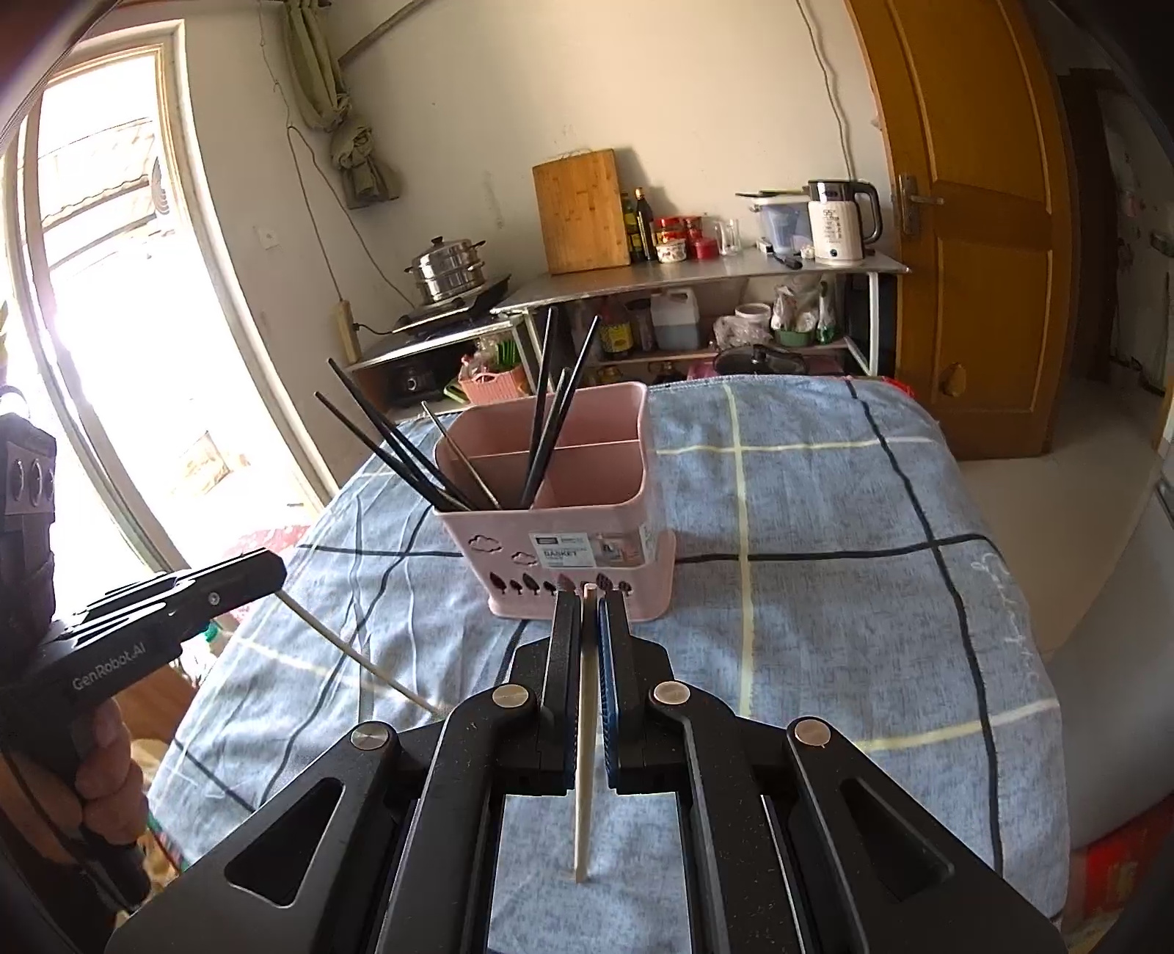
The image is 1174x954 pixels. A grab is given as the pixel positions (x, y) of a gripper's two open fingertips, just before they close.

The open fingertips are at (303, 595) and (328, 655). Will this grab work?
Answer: Yes

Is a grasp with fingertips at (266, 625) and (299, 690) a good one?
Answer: No

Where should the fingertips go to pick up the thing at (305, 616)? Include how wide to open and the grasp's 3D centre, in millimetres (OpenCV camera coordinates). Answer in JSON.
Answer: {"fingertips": [[281, 649], [339, 593]], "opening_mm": 45, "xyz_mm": [-137, 64, 190]}

